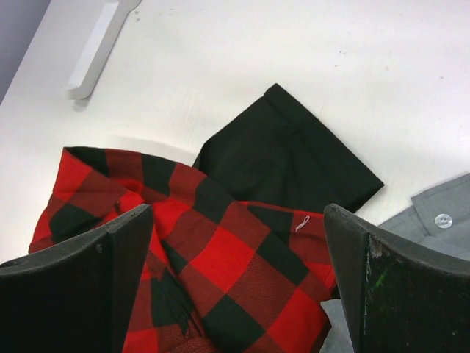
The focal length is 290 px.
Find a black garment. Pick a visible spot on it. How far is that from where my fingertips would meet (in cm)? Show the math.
Where the fingertips would meet: at (237, 211), depth: about 15.0 cm
Black garment: at (294, 154), depth: about 26.7 cm
Ahead = object depth - fingertip depth = 26.7 - 15.0 = 11.7 cm
Right of the fingertips: about 5.1 cm
Down from the fingertips: about -3.9 cm
Total distance = sqrt(ahead^2 + right^2 + down^2) = sqrt(11.7^2 + 5.1^2 + (-3.9)^2) = 13.3 cm
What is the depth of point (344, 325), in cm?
19.4
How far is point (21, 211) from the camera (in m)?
0.411
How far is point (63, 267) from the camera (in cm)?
7.5
